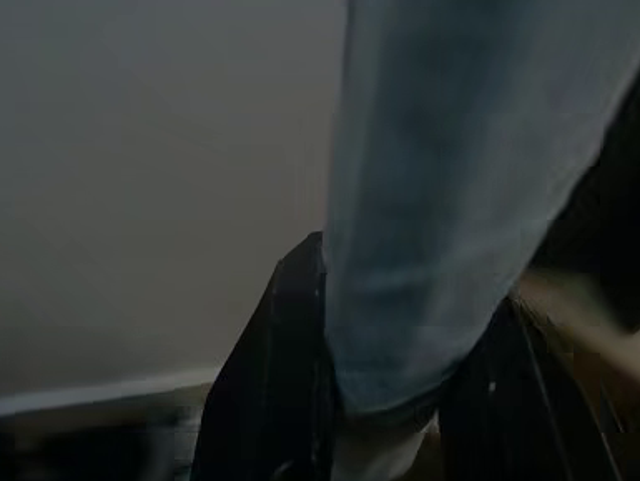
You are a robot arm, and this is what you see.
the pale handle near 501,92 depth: 5.6 centimetres
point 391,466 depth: 10.0 centimetres
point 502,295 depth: 7.3 centimetres
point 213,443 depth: 6.9 centimetres
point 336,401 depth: 8.0 centimetres
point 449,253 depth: 6.2 centimetres
